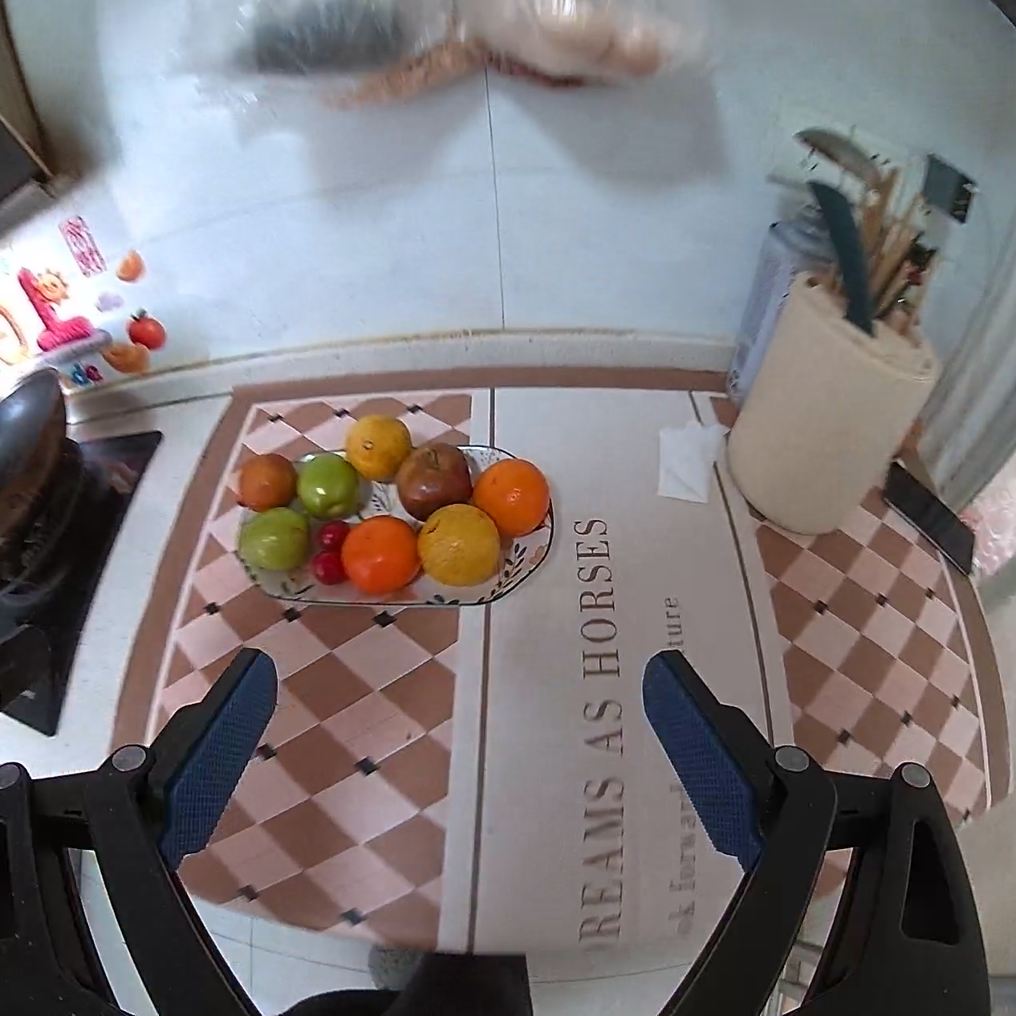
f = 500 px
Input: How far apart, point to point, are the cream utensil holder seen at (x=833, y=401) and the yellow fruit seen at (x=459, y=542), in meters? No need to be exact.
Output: The distance is about 0.30 meters.
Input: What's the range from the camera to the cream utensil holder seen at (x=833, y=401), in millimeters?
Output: It's 285 millimeters away.
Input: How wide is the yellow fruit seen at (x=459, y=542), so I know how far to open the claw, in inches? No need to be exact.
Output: roughly 2 inches
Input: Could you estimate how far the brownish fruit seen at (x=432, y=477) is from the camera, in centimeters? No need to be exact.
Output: About 39 centimeters.
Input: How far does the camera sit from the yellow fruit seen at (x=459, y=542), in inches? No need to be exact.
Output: The yellow fruit seen at (x=459, y=542) sits about 14 inches away.
